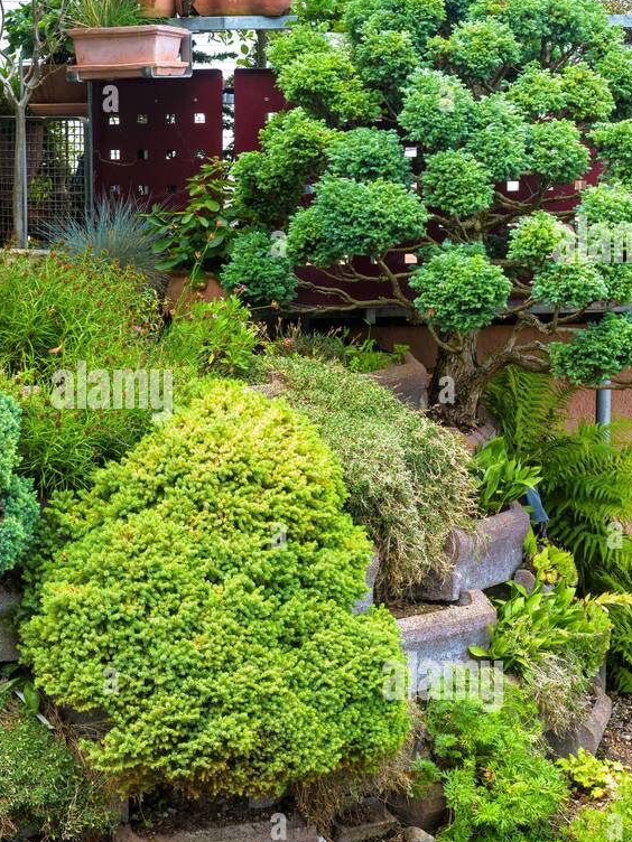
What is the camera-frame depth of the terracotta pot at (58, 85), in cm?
802.3
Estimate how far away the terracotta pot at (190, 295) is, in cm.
732.4
